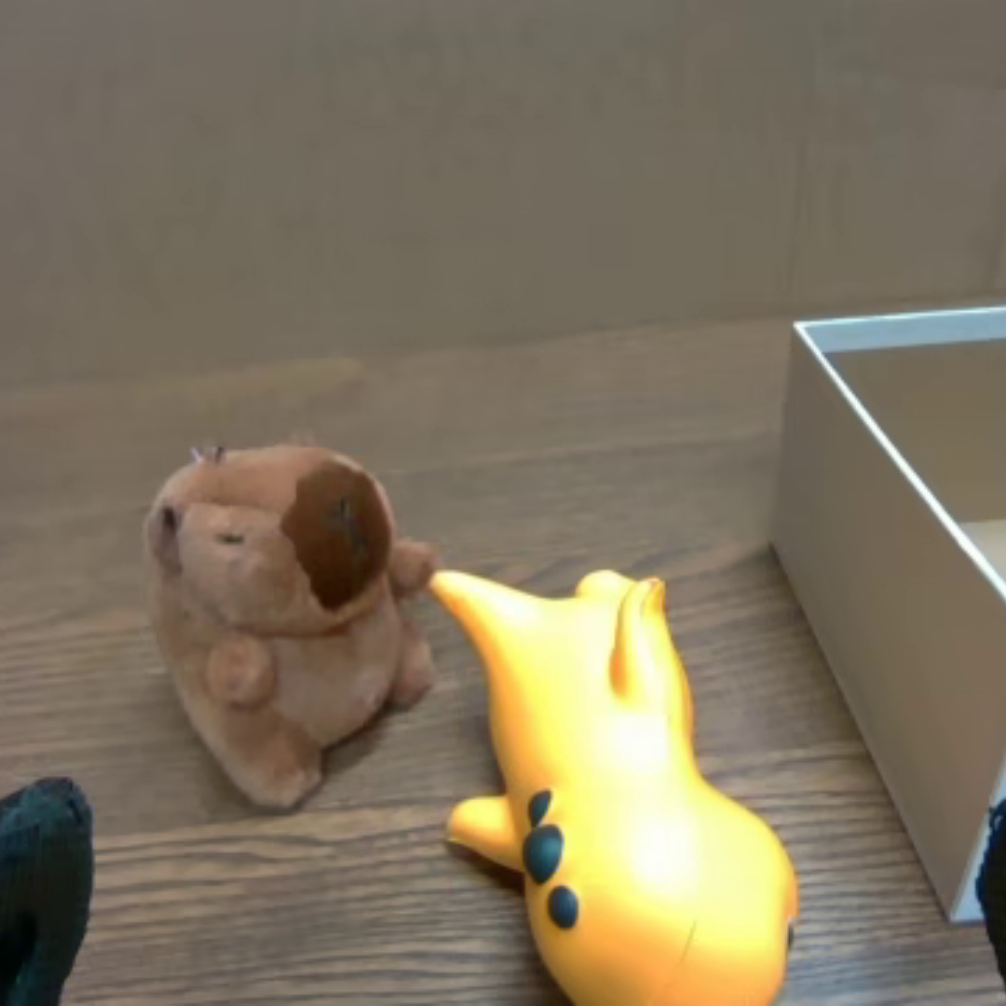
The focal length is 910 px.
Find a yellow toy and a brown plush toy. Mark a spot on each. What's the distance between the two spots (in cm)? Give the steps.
Yellow toy: at (649, 862), depth: about 20.1 cm
Brown plush toy: at (283, 563), depth: about 25.7 cm
Gap across the image: about 11.6 cm
Depth gap = 25.7 - 20.1 = 5.6 cm
Total distance = sqrt(gap across the image^2 + depth gap^2) = sqrt(11.6^2 + 5.6^2) = 12.9 cm
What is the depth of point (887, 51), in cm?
53.5
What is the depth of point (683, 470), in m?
0.461
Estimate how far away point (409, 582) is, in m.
0.307
